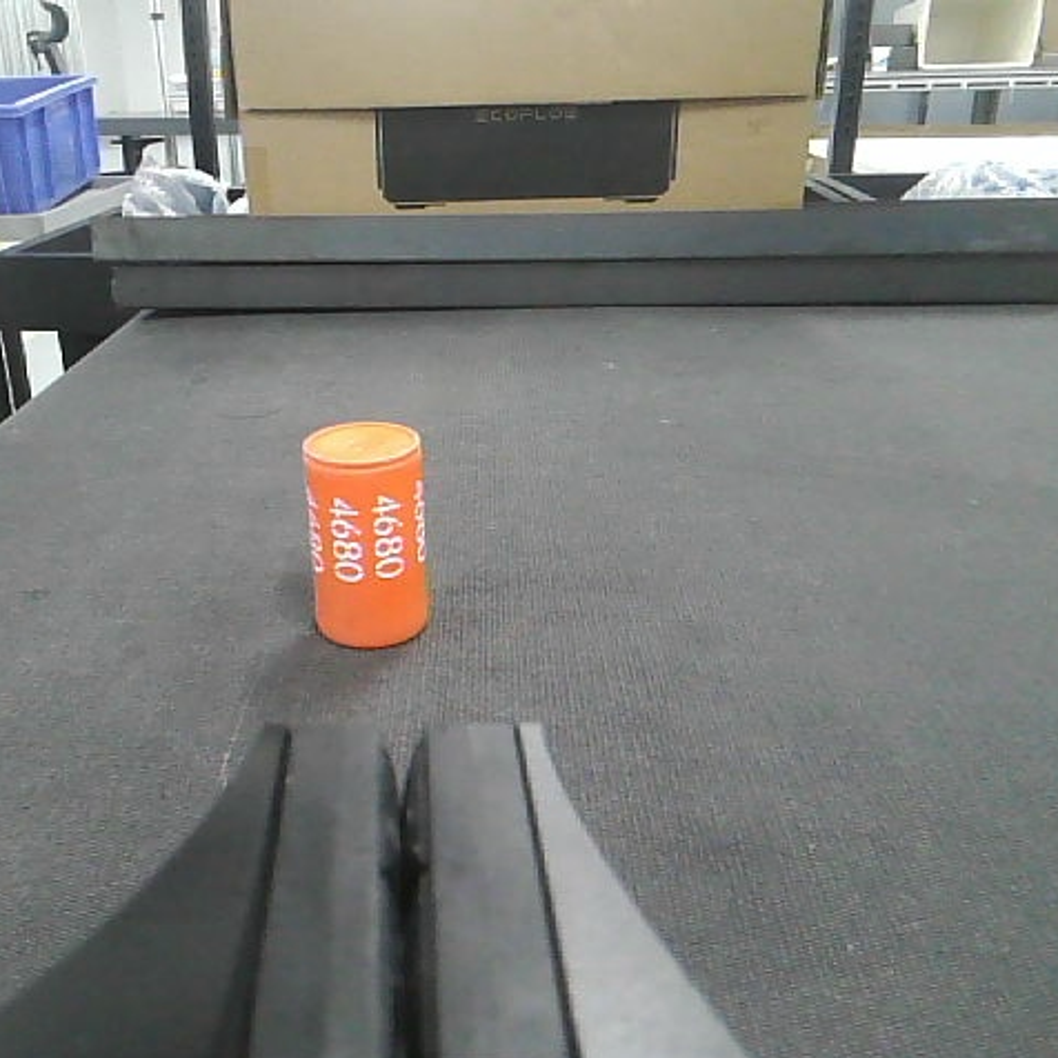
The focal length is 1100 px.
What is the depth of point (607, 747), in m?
0.367
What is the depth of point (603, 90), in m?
0.869
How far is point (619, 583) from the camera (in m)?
0.474
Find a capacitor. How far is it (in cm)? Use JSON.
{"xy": [365, 536], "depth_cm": 41.1}
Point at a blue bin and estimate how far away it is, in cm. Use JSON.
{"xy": [34, 156], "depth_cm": 153.7}
